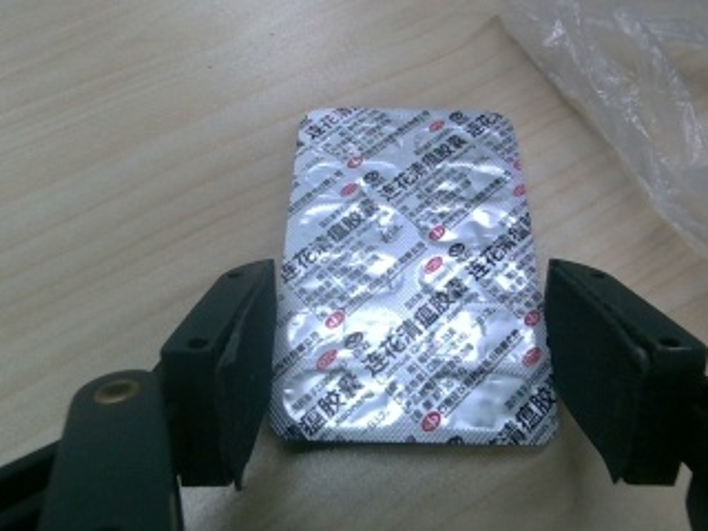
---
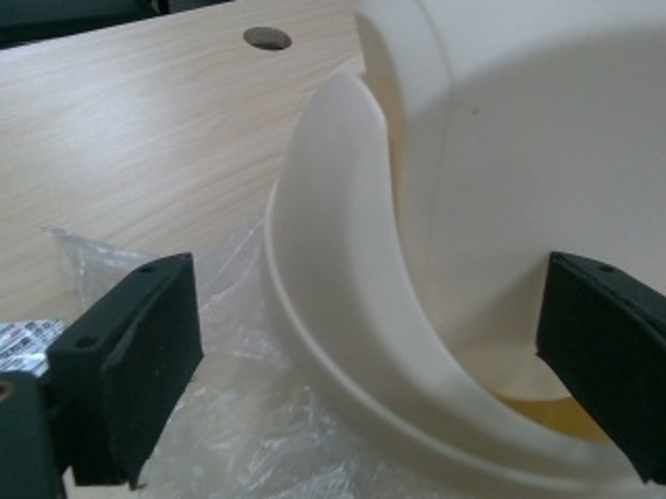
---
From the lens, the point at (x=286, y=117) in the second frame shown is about 15 in away.
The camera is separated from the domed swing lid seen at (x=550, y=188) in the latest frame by 4 in.
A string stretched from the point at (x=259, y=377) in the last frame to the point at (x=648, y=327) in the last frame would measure 7 in.
